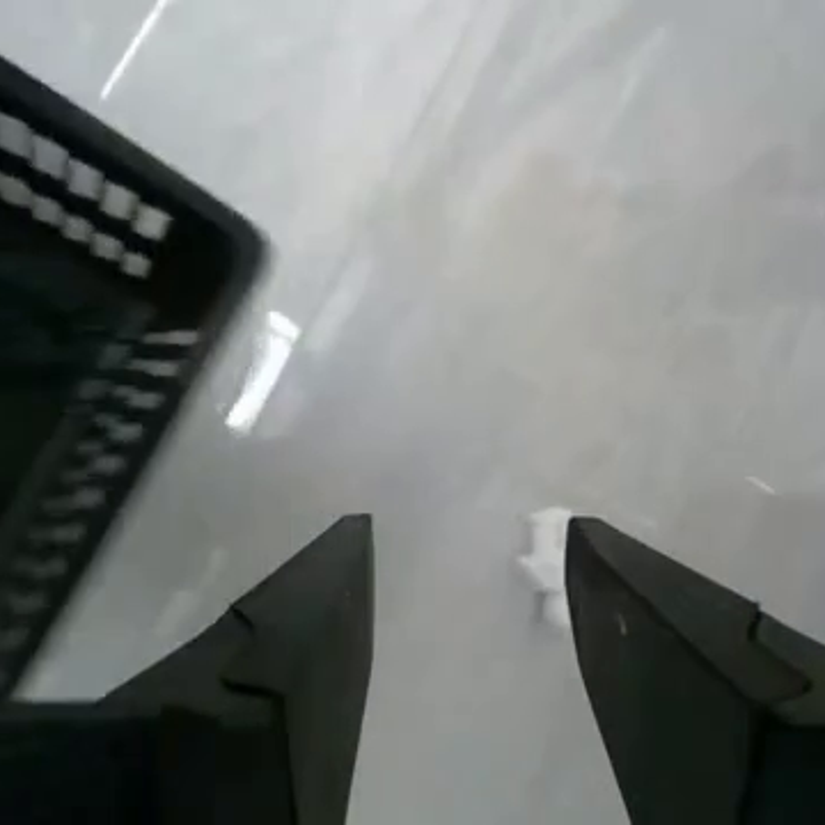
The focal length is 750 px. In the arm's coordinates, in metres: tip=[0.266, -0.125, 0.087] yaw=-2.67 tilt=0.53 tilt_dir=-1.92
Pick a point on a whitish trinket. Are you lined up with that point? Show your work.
Whitish trinket: pixel (548, 551)
Spot straight below the gripper: (305, 496)
Offset right in the picture ≈ 0.072 m
Offset up in the picture ≈ -0.019 m
Picture right, in the arm's axes = (cos(yaw), sin(yaw)) = (cos(-2.67), sin(-2.67)) = (-0.891, -0.454)
Picture up, in the arm's axes = (-sin(yaw), cos(yaw)) = (0.454, -0.891)
Move = offset right · picture right + offset up · picture up = 0.072 · (-0.891, -0.454) + (-0.019) · (0.454, -0.891) = (-0.073, -0.016) m
New position = tip + move = (0.266, -0.125) + (-0.073, -0.016) = (0.193, -0.141) m
Length of the move = √((-0.073)² + (-0.016)²) = 0.075 m
Lined up (within 0.02 m)? 0.075 ≥ 0.02, so no
